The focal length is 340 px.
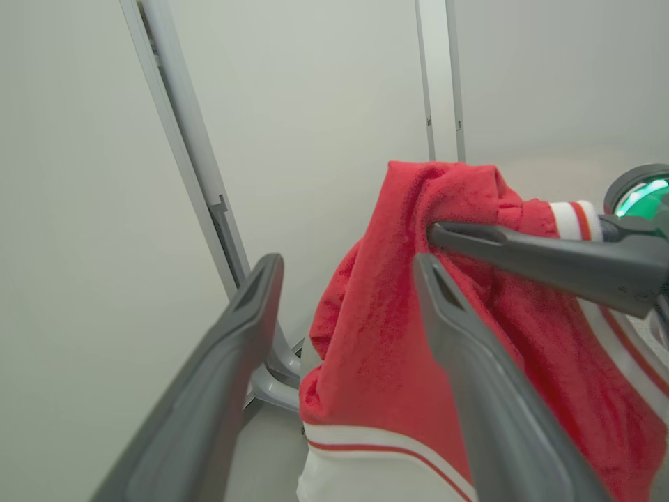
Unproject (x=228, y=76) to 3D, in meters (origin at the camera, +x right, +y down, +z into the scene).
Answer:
(-0.204, -0.337, 0.654)

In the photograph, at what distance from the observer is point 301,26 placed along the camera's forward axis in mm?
786

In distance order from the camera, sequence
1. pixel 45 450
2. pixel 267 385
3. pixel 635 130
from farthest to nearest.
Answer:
pixel 635 130 > pixel 267 385 > pixel 45 450

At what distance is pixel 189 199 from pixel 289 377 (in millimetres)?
457

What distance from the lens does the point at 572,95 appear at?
41.24 inches

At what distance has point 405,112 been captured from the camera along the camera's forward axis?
49.06 inches

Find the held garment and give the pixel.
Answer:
(386, 348)

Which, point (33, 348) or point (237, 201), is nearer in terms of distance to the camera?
point (33, 348)

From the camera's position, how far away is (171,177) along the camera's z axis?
59.2 cm

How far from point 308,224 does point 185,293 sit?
35.1 centimetres

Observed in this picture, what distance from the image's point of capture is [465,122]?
1.329m

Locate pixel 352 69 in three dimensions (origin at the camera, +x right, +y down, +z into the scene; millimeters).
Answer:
(53, -525, 961)

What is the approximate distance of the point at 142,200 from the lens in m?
0.559

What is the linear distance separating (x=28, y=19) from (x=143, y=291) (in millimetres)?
398

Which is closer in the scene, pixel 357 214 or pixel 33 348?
pixel 33 348

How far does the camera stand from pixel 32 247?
0.451 m

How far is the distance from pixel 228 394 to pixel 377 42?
3.964 feet

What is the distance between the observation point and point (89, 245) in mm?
505
